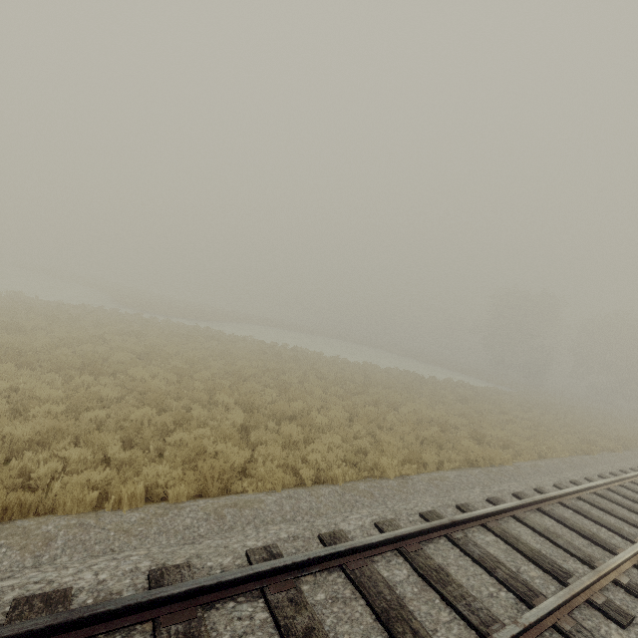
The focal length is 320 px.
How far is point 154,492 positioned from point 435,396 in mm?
16257

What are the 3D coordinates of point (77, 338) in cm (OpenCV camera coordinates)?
(-973, 78, 1284)

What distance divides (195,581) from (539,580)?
16.1 ft

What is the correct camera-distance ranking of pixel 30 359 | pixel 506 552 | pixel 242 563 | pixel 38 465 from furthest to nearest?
pixel 30 359
pixel 38 465
pixel 506 552
pixel 242 563

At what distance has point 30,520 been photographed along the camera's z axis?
4.02 m

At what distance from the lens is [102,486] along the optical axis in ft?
17.3

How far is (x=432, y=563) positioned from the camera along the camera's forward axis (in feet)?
14.6

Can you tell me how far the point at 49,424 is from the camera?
242 inches

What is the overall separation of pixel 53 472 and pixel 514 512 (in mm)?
8580

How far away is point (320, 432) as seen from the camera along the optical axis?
10.0 m

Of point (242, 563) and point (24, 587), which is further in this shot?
point (242, 563)

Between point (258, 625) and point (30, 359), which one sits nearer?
point (258, 625)

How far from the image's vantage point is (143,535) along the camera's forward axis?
160 inches

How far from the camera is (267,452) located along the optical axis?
715 cm

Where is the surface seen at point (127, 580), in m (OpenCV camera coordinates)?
(-1.97, 2.68, 3.27)

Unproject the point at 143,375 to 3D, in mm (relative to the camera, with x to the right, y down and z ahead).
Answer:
(-5675, 1817, 10289)

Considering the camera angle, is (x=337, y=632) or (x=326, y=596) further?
(x=326, y=596)

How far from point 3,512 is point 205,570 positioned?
280 cm

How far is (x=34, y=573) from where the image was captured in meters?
3.18

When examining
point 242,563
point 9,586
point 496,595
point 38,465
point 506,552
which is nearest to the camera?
point 9,586

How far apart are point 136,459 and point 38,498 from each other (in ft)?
4.77

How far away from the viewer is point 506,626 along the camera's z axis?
3488 millimetres

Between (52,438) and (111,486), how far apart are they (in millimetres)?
2219
